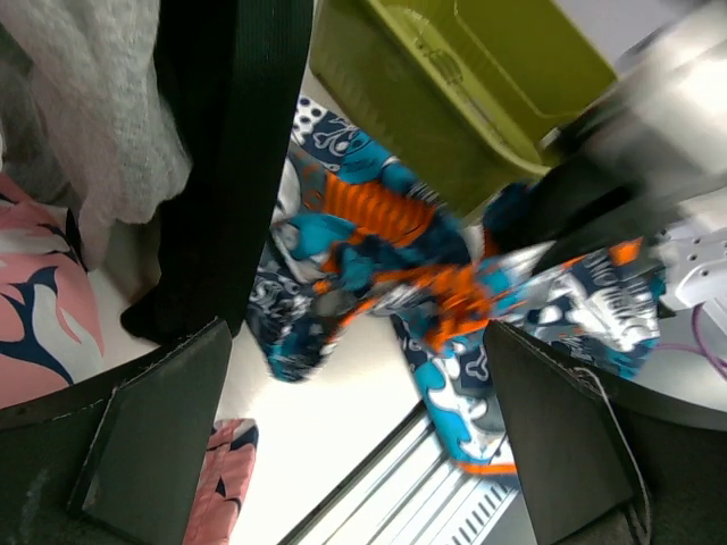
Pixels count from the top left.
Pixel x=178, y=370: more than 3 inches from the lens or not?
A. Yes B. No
A

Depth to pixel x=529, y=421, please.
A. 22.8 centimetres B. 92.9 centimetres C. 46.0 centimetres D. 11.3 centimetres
D

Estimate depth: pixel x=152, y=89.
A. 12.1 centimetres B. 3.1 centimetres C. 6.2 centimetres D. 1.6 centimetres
A

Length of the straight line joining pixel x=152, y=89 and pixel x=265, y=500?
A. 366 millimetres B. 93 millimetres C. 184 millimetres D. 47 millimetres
A

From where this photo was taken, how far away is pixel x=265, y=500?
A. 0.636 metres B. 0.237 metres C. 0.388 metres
C

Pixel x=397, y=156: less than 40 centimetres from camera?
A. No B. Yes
A

